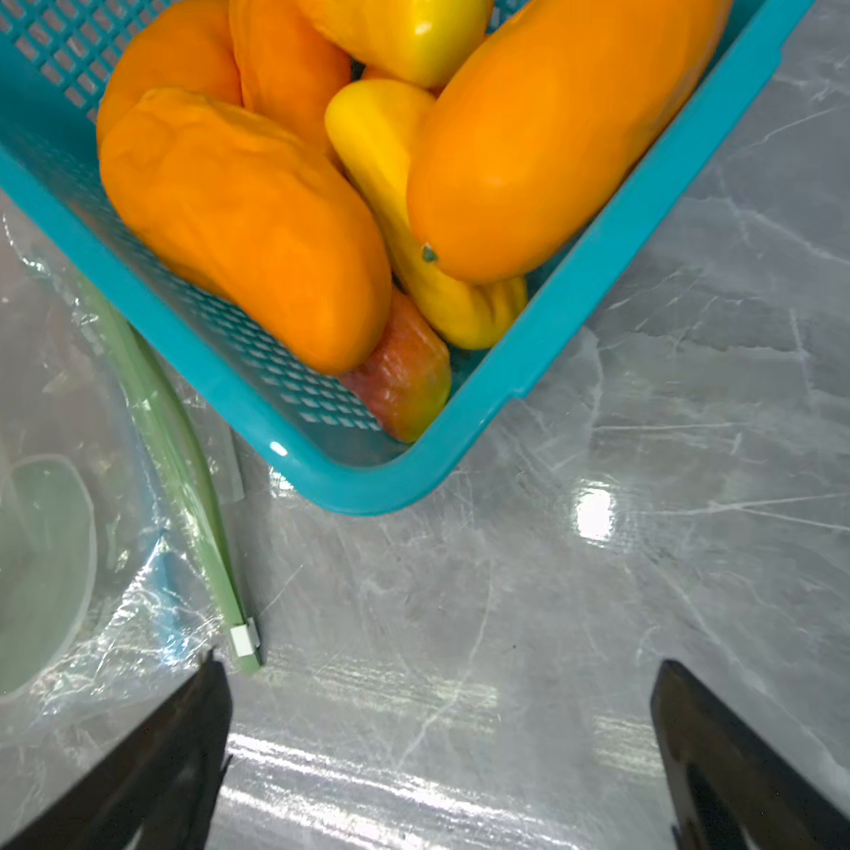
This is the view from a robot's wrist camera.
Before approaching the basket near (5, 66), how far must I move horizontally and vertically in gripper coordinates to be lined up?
left: 23.6 cm and up: 13.0 cm
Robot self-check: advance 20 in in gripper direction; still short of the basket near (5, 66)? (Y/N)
N
